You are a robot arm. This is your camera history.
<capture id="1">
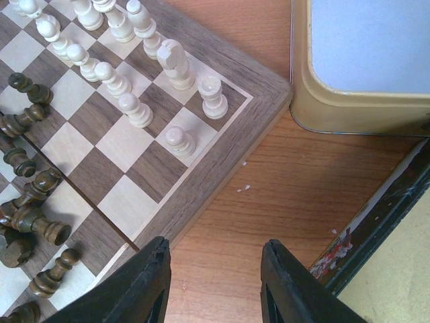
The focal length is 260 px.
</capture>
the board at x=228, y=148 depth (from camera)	16.8 cm.
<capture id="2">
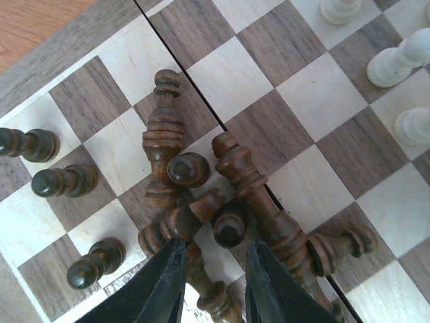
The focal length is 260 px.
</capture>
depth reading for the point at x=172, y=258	7.2 cm.
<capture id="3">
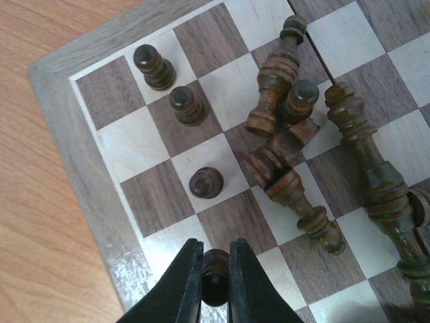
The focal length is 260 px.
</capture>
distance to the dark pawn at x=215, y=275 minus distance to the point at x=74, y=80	-5.4 cm.
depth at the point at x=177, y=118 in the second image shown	10.9 cm.
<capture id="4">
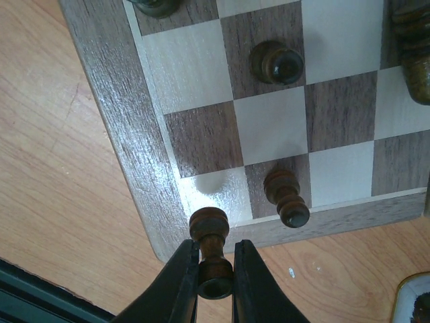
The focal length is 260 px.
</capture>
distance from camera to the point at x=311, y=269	18.5 cm.
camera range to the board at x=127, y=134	11.3 cm.
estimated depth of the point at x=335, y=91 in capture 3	11.5 cm.
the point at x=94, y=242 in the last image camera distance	16.7 cm.
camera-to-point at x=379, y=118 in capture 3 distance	12.4 cm.
